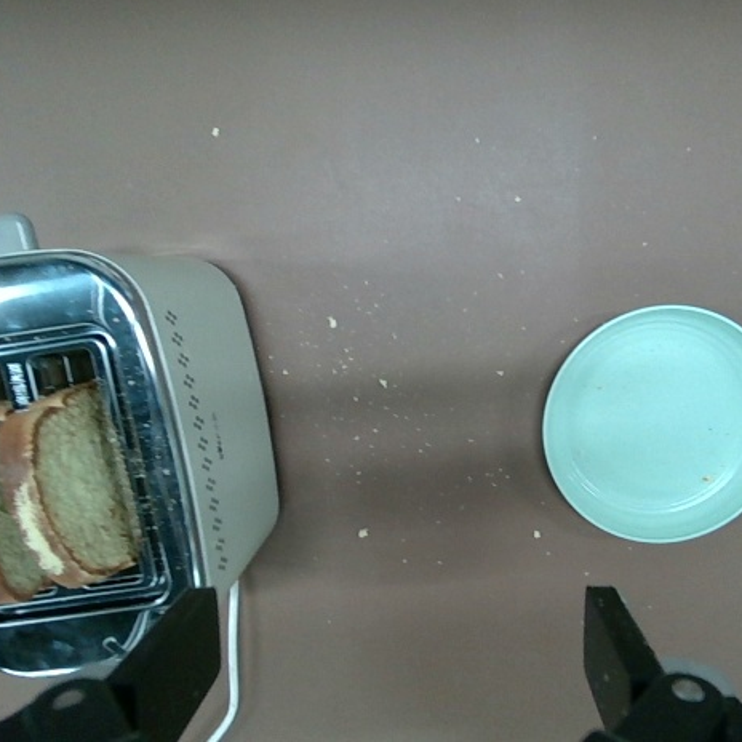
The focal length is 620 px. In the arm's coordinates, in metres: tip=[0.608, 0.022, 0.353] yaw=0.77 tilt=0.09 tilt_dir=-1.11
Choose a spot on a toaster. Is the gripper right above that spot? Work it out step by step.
Toaster: pixel (199, 408)
Where the gripper would land: (443, 365)
Offset right in the picture ≈ -0.147 m
Offset up in the picture ≈ 0.001 m
Picture right, in the arm's axes = (cos(yaw), sin(yaw)) = (cos(0.77), sin(0.77)) = (0.718, 0.696)
Picture up, in the arm's axes = (-sin(yaw), cos(yaw)) = (-0.696, 0.718)
Move = offset right × picture right + offset up × picture up = -0.147 × (0.718, 0.696) + 0.001 × (-0.696, 0.718) = (-0.106, -0.102) m
Target = tip + move = (0.608, 0.022) + (-0.106, -0.102) = (0.502, -0.080) m
Length of the move = √((-0.106)² + (-0.102)²) = 0.147 m
Lined up (within 0.02 m)? 0.147 ≥ 0.02, so no
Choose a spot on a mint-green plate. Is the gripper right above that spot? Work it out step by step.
Mint-green plate: pixel (667, 424)
Where the gripper would land: (443, 365)
Offset right in the picture ≈ 0.188 m
Offset up in the picture ≈ -0.053 m
Picture right, in the arm's axes = (cos(yaw), sin(yaw)) = (cos(0.77), sin(0.77)) = (0.718, 0.696)
Picture up, in the arm's axes = (-sin(yaw), cos(yaw)) = (-0.696, 0.718)
Move = offset right × picture right + offset up × picture up = 0.188 × (0.718, 0.696) + (-0.053) × (-0.696, 0.718) = (0.172, 0.093) m
Target = tip + move = (0.608, 0.022) + (0.172, 0.093) = (0.780, 0.115) m
Length of the move = √(0.172² + 0.093²) = 0.196 m
Lined up (within 0.02 m)? 0.196 ≥ 0.02, so no
